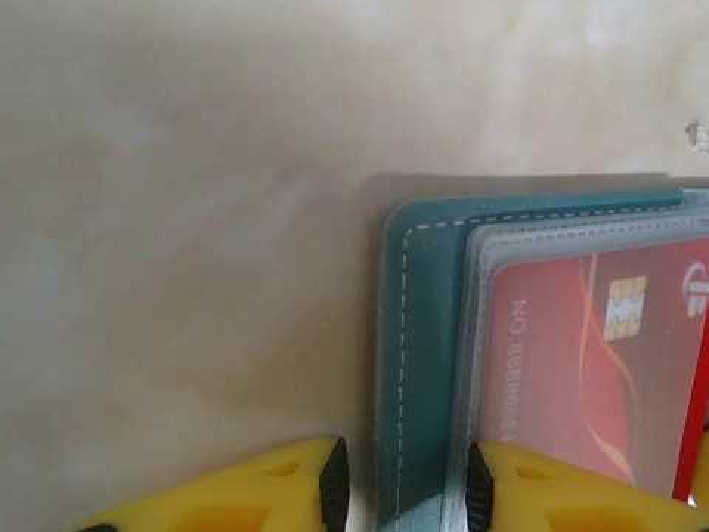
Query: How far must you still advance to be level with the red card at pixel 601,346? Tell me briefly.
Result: About 1.3 centimeters, forward only.
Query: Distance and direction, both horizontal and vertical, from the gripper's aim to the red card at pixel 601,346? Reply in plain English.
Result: 3.3 centimeters to the right and 1.5 centimeters up in the gripper frame.
